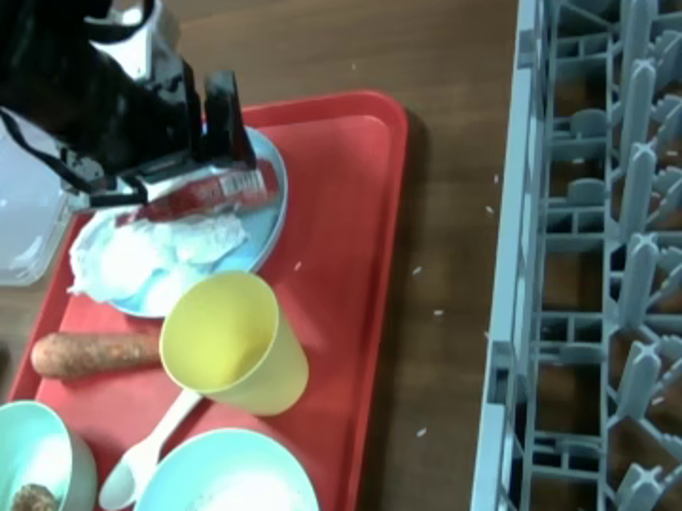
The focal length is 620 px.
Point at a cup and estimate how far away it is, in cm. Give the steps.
Position in the image: (232, 354)
Edge pixels: (196, 283), (262, 415)
Span in pixels = √((262 − 196)² + (415 − 283)²) = 148 px
True span ≈ 9.2 cm
Depth = focal length × true span ÷ span in pixels = 620 × 9.2 ÷ 148 = 38.5 cm
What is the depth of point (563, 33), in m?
0.434
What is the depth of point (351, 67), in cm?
52.4
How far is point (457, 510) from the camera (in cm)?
34.1
